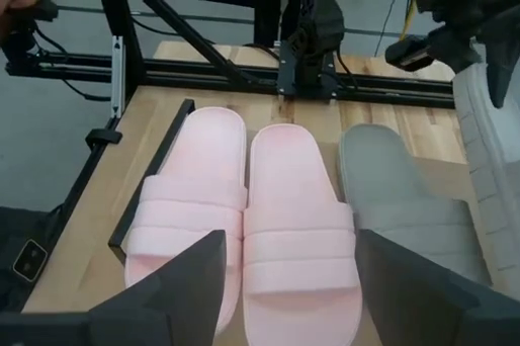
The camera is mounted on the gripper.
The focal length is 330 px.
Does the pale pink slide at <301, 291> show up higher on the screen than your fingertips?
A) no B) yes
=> A
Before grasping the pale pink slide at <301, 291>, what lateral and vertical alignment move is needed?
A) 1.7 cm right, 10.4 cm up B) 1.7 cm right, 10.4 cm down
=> B
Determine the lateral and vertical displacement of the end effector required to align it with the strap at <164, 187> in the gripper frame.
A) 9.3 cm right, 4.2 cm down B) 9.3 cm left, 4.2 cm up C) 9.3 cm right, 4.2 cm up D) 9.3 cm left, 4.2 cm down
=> D
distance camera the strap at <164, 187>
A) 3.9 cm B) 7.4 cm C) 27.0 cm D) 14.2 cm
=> C
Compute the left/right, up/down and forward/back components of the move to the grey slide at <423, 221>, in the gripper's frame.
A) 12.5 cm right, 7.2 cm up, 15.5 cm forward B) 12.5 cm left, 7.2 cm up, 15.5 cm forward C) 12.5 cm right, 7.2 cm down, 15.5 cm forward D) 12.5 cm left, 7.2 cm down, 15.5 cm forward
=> C
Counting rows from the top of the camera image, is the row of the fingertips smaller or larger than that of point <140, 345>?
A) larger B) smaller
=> B
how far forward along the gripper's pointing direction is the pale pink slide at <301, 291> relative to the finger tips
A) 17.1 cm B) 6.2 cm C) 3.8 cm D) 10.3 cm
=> D
